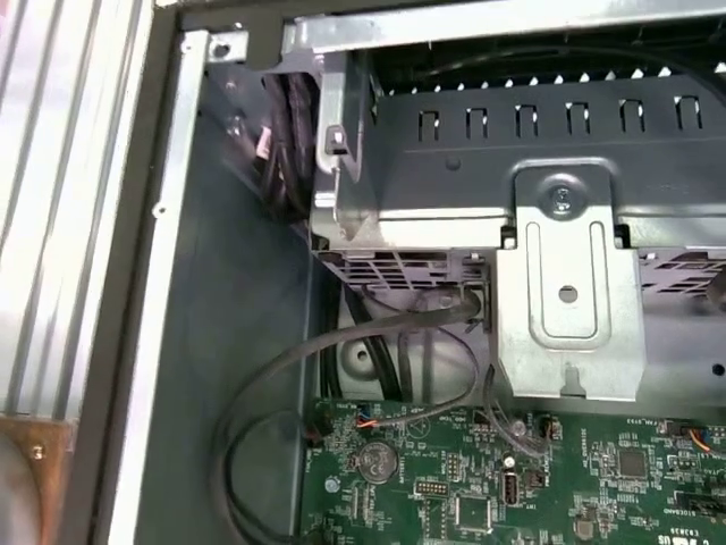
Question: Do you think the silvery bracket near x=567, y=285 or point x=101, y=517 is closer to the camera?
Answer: The closer one is point x=101, y=517.

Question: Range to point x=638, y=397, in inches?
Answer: I'd say 8.8 inches.

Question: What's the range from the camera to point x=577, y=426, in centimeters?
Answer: I'd estimate 22.1 centimeters.

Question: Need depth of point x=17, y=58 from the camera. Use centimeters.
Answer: Maybe 30.2 centimeters.

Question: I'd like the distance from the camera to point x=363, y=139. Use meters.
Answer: 0.138 meters, roughly.

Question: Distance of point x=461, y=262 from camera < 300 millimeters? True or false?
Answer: true

